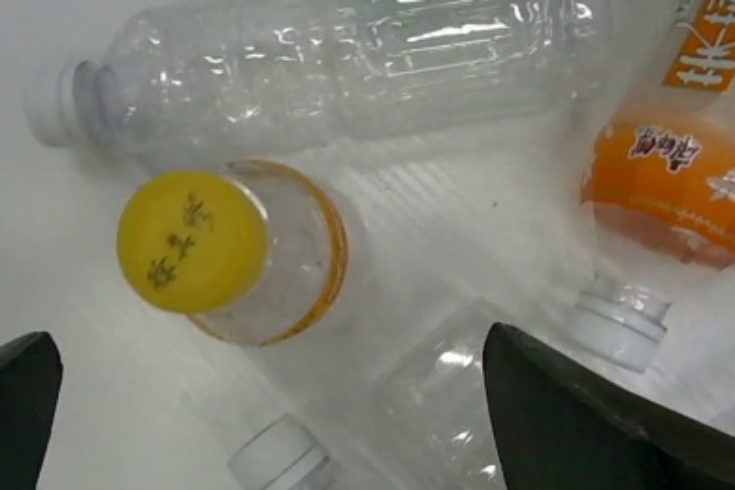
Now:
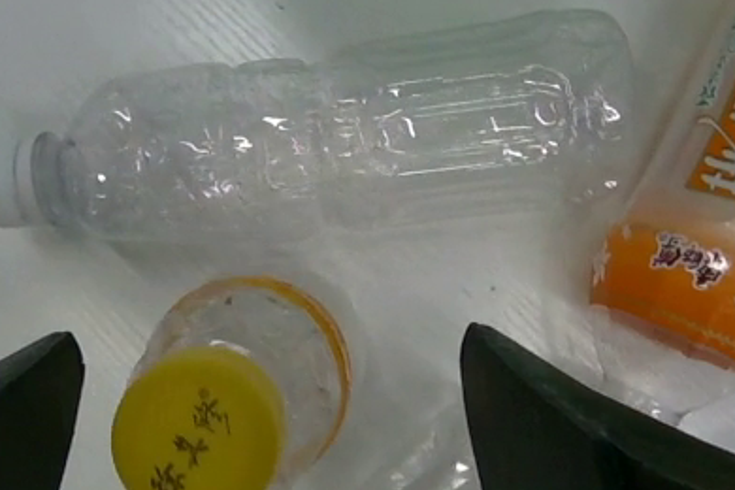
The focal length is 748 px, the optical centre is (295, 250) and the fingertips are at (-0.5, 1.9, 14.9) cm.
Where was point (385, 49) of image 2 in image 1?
out of view
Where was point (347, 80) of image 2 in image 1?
out of view
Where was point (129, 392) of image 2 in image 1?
[131, 201]
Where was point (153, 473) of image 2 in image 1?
[150, 267]
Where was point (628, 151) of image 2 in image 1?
[604, 50]
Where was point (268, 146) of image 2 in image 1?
[277, 56]
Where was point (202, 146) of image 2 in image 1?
[220, 59]
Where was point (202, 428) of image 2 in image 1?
[190, 227]
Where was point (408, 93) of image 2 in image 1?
[397, 0]
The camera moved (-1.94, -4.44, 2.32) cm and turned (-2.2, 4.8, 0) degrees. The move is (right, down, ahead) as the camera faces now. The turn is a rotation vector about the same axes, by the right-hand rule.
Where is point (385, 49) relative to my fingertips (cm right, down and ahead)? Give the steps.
Match in image 1: out of view, so can't triangulate
Depth ≈ 24.7 cm
Right of the camera = (x − centre x) × depth / focal length = (385 − 295) × 24.7 / 748 = 3.0 cm
Down from the camera = (y − centre y) × depth / focal length = (49 − 250) × 24.7 / 748 = -6.6 cm
From the fingertips = (right, down, depth) − fingertips = (3.0, -6.6, 24.7) − (-0.5, 1.9, 14.9) = (3.5, -8.5, 9.8) cm
Between the fingers? no
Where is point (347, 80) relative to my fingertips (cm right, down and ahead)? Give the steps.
Match in image 1: out of view, so can't triangulate
Depth ≈ 23.1 cm
Right of the camera = (x − centre x) × depth / focal length = (347 − 295) × 23.1 / 748 = 1.6 cm
Down from the camera = (y − centre y) × depth / focal length = (80 − 250) × 23.1 / 748 = -5.3 cm
From the fingertips = (right, down, depth) − fingertips = (1.6, -5.3, 23.1) − (-0.5, 1.9, 14.9) = (2.1, -7.2, 8.2) cm
Between the fingers? no
